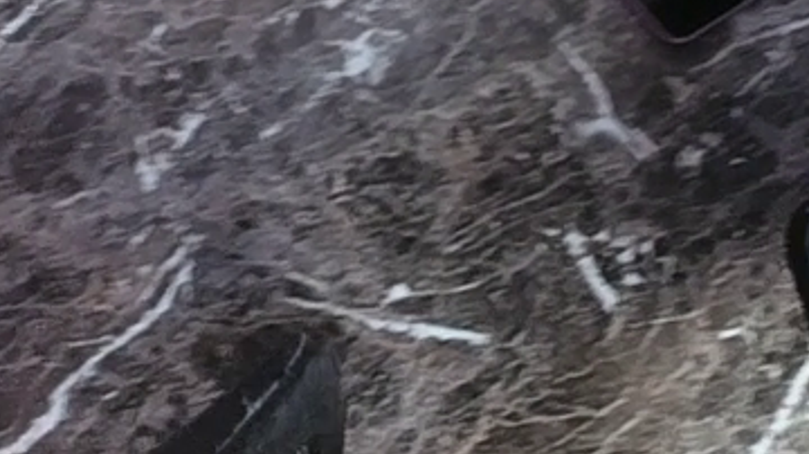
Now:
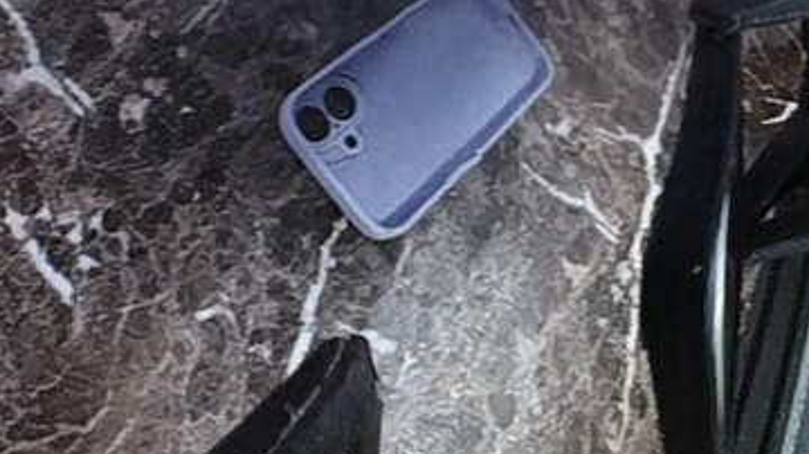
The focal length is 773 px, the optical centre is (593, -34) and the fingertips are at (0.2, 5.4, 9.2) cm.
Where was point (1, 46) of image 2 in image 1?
[576, 99]
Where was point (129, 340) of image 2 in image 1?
[656, 347]
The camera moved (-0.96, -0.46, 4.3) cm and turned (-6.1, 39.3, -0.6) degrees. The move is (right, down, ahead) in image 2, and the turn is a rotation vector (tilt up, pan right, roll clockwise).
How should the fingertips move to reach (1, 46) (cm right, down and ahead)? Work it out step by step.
In image 1: (576, 99)
Lens distortion: too large to triangulate
Estimated depth ≈ 23.1 cm
Right of the camera ≈ -22.4 cm
Down from the camera ≈ 3.0 cm
From the fingertips = (right, down, depth) - fingertips = (-22.4, 3.0, 23.1) - (0.2, 5.4, 9.2) = (-22.6, -2.4, 13.9) cm
Between the fingers? no
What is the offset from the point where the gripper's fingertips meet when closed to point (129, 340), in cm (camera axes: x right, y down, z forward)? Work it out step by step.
In image 1: (656, 347)
Lens distortion: too large to triangulate
Estimated depth ≈ 21.6 cm
Right of the camera ≈ -16.4 cm
Down from the camera ≈ 13.2 cm
From the fingertips = (right, down, depth) - fingertips = (-16.4, 13.2, 21.6) - (0.2, 5.4, 9.2) = (-16.6, 7.8, 12.4) cm
Between the fingers? no
